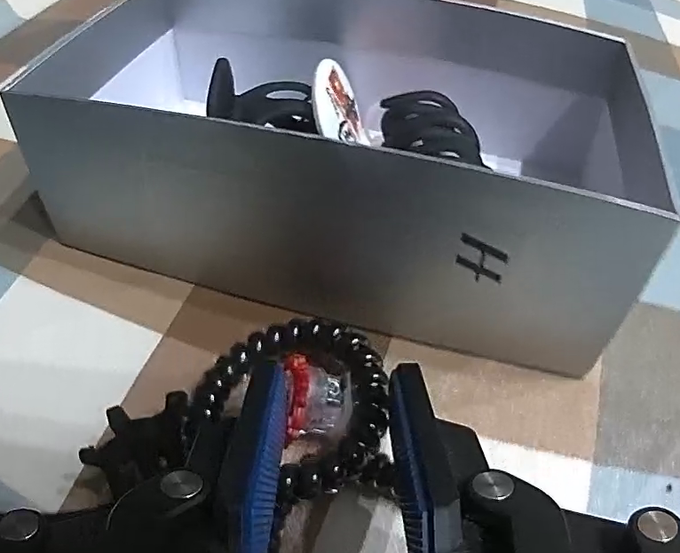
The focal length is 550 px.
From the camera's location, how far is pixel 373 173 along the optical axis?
0.118 metres

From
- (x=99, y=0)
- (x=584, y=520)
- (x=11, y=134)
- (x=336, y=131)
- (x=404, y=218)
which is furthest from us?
(x=99, y=0)

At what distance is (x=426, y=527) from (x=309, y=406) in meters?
0.065

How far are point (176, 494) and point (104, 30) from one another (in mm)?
161

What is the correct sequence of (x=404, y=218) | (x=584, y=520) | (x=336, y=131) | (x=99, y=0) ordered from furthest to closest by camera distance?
(x=99, y=0)
(x=336, y=131)
(x=404, y=218)
(x=584, y=520)

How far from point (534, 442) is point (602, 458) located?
2.0 cm

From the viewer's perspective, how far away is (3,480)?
123 mm

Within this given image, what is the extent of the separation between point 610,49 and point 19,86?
19.2 cm

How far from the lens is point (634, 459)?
131 millimetres

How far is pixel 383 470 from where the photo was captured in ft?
0.417

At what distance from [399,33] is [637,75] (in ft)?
0.289

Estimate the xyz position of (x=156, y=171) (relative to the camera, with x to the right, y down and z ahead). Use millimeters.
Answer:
(-47, -26, 134)

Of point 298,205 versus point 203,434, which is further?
point 298,205

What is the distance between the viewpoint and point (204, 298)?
0.166 m

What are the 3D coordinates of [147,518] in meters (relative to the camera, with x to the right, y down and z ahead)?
(-0.027, 0.035, 0.070)

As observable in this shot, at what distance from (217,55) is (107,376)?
13.6 centimetres

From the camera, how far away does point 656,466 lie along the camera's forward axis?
0.129 metres

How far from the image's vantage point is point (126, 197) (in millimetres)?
144

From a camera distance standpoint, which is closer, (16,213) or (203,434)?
(203,434)

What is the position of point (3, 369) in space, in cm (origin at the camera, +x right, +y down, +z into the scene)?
(-10.4, 3.1, 14.5)

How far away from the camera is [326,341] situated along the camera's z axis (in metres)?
0.144

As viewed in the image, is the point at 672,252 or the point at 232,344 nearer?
the point at 232,344

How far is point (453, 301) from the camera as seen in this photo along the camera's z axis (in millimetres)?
138
